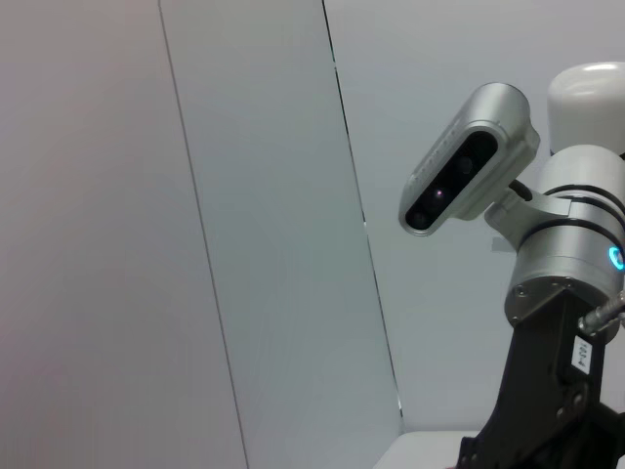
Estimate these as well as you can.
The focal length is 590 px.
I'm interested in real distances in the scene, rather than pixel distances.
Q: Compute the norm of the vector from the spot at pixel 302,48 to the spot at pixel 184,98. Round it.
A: Taking depth into account, the spot at pixel 302,48 and the spot at pixel 184,98 are 11 inches apart.
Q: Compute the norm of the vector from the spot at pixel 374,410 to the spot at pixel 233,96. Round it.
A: Taking depth into account, the spot at pixel 374,410 and the spot at pixel 233,96 are 19 inches apart.
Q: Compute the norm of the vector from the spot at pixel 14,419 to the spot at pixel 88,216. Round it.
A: Taking depth into account, the spot at pixel 14,419 and the spot at pixel 88,216 are 6 inches apart.
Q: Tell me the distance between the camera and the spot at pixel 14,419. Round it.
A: In this image, the depth of the spot at pixel 14,419 is roughly 16 inches.
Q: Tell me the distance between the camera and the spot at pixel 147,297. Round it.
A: The distance from the camera to the spot at pixel 147,297 is 21 inches.
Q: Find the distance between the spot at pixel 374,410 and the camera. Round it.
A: The spot at pixel 374,410 sits 34 inches from the camera.
